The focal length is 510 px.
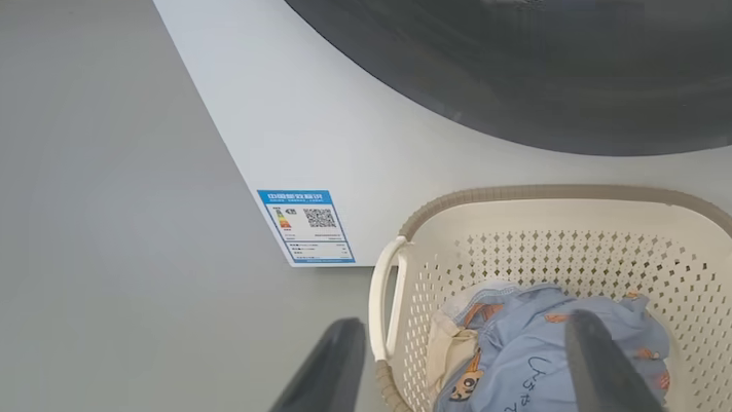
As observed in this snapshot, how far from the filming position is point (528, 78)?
316 mm

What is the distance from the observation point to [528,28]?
0.300 meters

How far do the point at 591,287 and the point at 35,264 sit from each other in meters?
0.645

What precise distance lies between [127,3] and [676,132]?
46.24 inches

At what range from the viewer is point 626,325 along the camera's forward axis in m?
0.379

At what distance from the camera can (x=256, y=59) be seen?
1.259 feet

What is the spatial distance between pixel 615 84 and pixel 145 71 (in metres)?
0.862

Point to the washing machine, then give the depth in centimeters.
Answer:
[286,116], 41.8 centimeters

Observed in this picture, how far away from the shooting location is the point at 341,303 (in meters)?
0.555

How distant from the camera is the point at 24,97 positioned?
3.205ft

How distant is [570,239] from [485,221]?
8.3 centimetres

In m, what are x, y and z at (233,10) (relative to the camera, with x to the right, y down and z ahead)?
(-0.082, -0.125, 0.359)

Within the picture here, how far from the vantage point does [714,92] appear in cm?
28.9

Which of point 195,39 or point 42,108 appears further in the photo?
point 42,108

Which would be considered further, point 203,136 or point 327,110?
point 203,136

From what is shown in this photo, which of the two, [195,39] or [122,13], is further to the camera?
[122,13]

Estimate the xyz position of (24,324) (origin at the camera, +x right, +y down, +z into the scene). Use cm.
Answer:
(-36.4, 13.0, 62.3)

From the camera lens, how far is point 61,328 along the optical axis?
60.9cm
